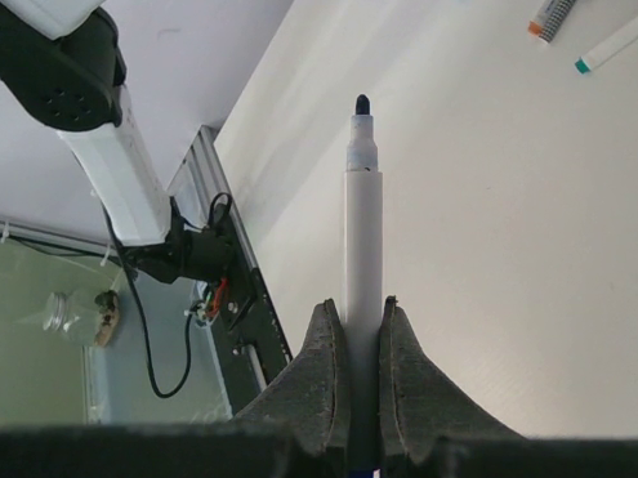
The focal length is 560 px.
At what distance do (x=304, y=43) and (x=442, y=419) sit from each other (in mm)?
738

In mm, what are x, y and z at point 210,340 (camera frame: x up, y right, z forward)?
(-135, -141, 748)

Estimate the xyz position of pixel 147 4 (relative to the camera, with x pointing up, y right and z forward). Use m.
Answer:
(0.336, -0.243, 0.829)

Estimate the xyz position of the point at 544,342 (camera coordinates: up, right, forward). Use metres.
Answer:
(-0.071, 0.155, 0.366)

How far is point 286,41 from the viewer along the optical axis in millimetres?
799

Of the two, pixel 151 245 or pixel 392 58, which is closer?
pixel 392 58

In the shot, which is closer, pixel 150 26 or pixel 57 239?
pixel 150 26

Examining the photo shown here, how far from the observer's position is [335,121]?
2.113 feet

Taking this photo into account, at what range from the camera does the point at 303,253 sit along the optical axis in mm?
634

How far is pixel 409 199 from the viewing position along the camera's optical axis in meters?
0.511

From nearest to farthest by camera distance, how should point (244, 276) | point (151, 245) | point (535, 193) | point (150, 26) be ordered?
point (535, 193), point (151, 245), point (244, 276), point (150, 26)

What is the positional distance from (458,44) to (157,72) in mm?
546

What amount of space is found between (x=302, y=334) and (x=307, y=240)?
10.8cm

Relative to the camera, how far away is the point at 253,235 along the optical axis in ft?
2.425

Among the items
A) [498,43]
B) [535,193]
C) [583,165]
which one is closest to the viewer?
[583,165]

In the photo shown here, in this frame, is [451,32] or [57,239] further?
[57,239]

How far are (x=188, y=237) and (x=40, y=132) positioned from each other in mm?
360

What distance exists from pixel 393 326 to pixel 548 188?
0.316 metres

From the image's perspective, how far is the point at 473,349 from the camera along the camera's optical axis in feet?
1.353

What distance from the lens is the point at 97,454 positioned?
0.035m

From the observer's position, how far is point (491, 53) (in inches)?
18.59

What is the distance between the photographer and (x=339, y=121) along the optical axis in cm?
63.7

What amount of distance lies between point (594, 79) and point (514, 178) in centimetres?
9.0
